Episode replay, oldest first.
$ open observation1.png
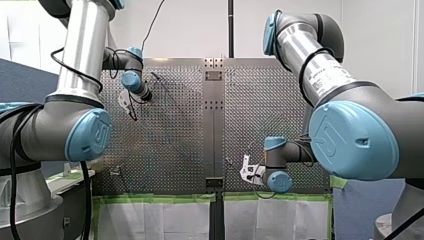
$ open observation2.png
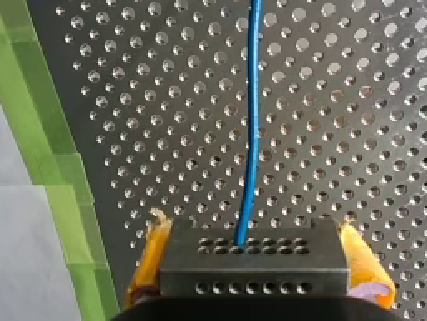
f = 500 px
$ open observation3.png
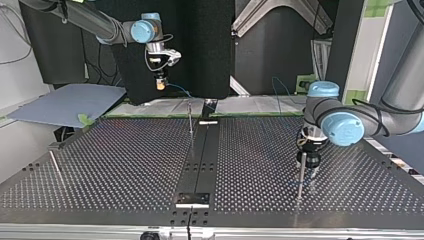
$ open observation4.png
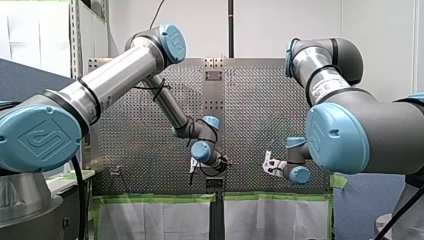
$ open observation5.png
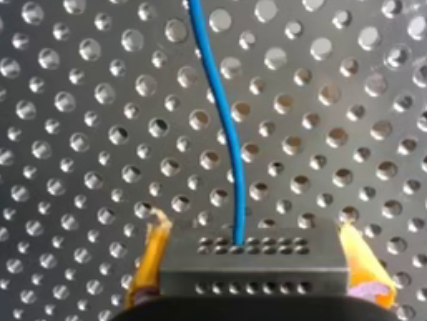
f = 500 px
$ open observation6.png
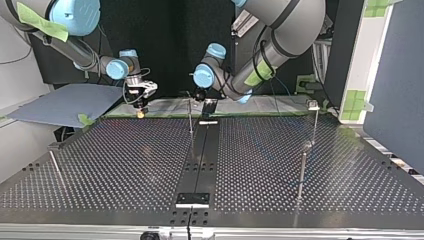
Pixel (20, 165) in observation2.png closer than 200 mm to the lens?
no
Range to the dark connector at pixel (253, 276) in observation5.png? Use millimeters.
96 mm
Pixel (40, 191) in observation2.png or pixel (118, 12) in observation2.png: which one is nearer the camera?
pixel (118, 12) in observation2.png
